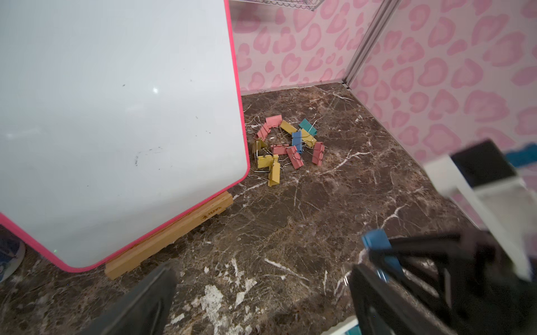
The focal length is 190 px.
[request] Lateral shift needed to align the end effector with the yellow clip near (286, 126)? In cm, please.
[reply] right: 6.4cm
[request] How far does the yellow clip near (286, 126) lie from the point of view of this shot? In cm, please.
[reply] 50.8cm
[request] need to line the fingers up with the wooden easel near (129, 260), which way, left or right?
[reply] left
